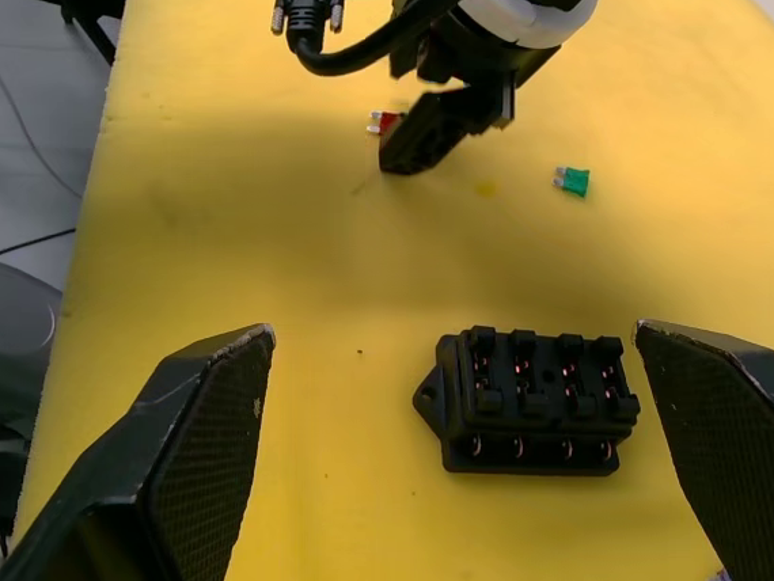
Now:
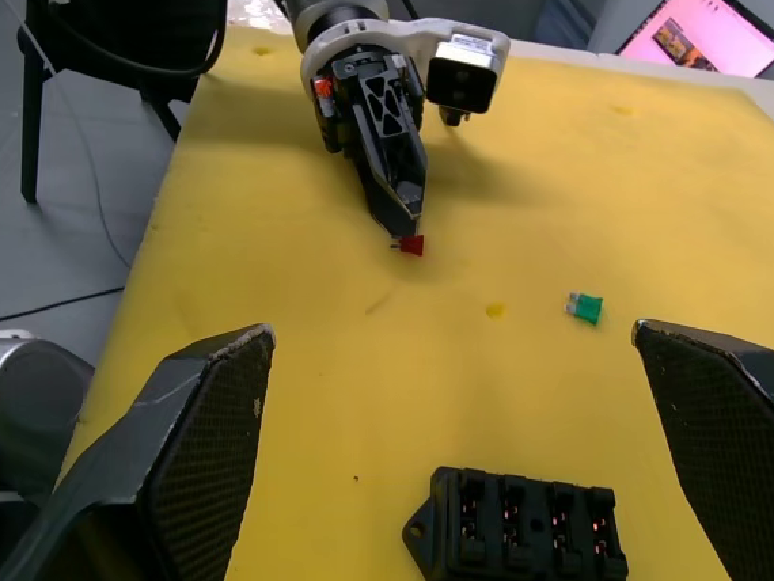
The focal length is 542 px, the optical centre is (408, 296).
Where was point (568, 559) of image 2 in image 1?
[582, 402]
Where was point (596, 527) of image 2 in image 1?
[605, 375]
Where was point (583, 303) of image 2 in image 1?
[570, 176]
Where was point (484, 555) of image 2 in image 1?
[501, 405]
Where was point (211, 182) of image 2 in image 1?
[166, 68]
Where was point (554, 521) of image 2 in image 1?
[564, 372]
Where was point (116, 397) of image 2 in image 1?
[96, 289]
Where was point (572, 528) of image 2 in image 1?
[582, 377]
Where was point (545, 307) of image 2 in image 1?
[533, 182]
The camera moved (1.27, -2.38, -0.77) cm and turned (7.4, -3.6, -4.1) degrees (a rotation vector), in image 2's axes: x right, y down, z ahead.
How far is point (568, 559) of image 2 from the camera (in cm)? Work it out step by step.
In image 1: (582, 402)
Lens distortion: small
Corrected for the turn = (582, 402) rotated by (-7.4, 3.6, 4.1) degrees = (616, 495)
Disparity in y = 495 - 559 = -64 px
Pixels from centre = 495 - 296 = 199 px
Depth = (focal length × move down - pixels from centre × move ahead) / disparity = (542 × (-2.38) - 199 × (-0.77)) / (-64) = (-1289.96 - (-153.23)) / (-64) = -1136.73 / (-64) = 17.8 cm
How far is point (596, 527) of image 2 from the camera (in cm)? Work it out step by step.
In image 1: (605, 375)
Lens distortion: small
Corrected for the turn = (605, 375) rotated by (-7.4, 3.6, 4.1) degrees = (642, 467)
Disparity in y = 467 - 527 = -60 px
Pixels from centre = 467 - 296 = 171 px
Depth = (focal length × move down - pixels from centre × move ahead) / disparity = (542 × (-2.38) - 171 × (-0.77)) / (-60) = (-1289.96 - (-131.67)) / (-60) = -1158.29 / (-60) = 19.3 cm
